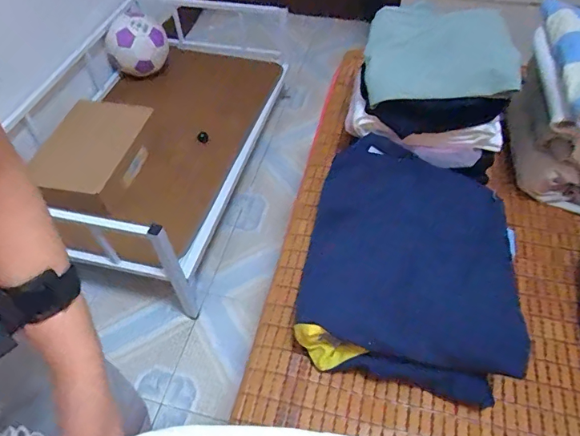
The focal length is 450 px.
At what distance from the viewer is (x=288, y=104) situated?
1.891 meters

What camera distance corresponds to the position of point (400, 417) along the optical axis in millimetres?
541

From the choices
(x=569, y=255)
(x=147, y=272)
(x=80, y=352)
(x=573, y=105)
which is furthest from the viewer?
(x=147, y=272)

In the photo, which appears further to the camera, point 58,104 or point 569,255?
point 58,104

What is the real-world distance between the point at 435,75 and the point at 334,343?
50.5 centimetres

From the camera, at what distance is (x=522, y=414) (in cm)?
54.1

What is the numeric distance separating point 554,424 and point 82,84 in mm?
1579

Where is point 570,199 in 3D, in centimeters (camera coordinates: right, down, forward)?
(46.7, -3.1, 74.3)

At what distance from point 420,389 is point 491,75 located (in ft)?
1.656

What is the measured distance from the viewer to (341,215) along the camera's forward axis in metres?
0.697

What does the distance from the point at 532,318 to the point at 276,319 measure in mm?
358

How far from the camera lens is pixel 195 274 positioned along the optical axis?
1255 millimetres

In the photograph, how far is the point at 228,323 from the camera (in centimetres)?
118.6

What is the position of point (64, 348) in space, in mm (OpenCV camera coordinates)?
(-190, 110, 377)

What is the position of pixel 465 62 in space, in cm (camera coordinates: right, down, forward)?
(29.5, -26.2, 75.4)

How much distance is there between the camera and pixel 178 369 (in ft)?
3.699

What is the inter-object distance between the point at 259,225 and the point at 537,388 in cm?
91.1

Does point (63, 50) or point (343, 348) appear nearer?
point (343, 348)

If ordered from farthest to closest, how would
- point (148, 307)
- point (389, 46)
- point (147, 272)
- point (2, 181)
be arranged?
point (148, 307)
point (147, 272)
point (389, 46)
point (2, 181)

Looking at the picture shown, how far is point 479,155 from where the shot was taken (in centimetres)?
75.0

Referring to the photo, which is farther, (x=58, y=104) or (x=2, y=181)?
(x=58, y=104)

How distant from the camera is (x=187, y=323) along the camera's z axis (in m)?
1.190

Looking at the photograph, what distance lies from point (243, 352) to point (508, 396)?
2.368ft
